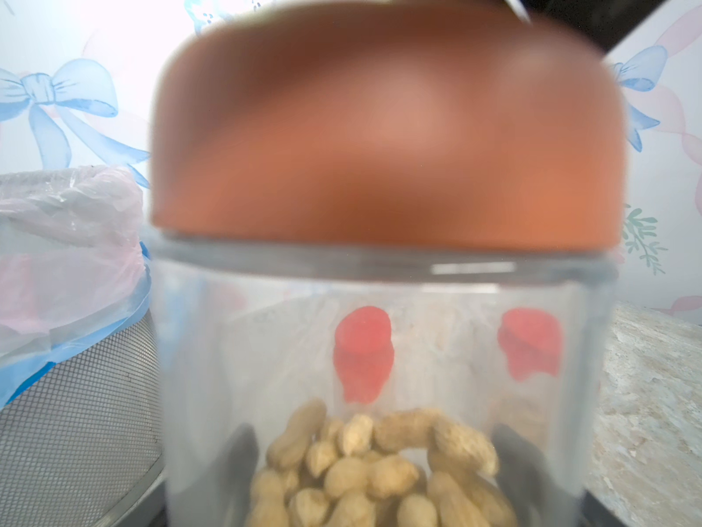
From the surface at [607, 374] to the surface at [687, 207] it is 33.0 centimeters.
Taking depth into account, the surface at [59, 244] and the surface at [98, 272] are 3.4 centimeters apart.
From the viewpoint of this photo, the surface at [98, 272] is 24.8 centimeters away.
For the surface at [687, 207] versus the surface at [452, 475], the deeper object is the surface at [687, 207].
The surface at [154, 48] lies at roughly 42.2 centimeters from the camera.
